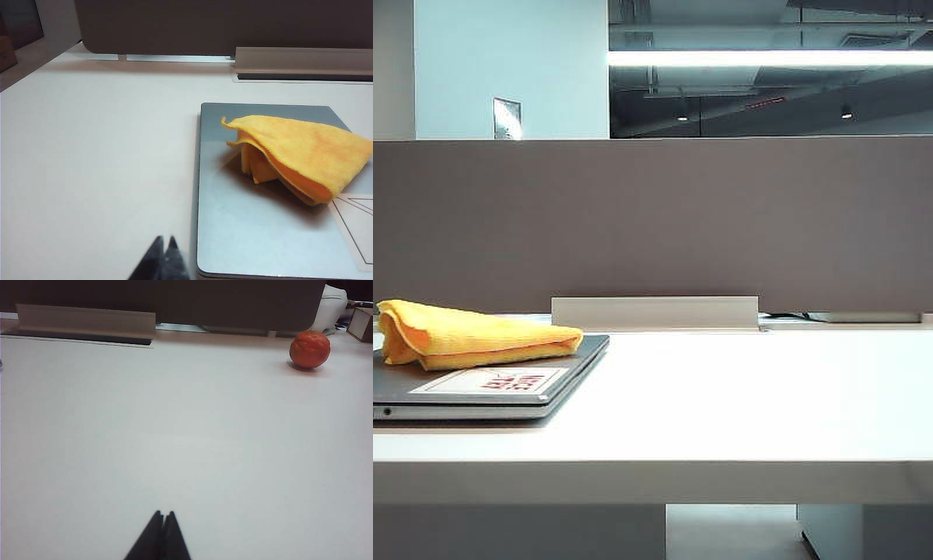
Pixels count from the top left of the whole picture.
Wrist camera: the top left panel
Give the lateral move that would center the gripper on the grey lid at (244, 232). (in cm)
right by 5.8 cm
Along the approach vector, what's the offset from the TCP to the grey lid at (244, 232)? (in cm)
10.9 cm
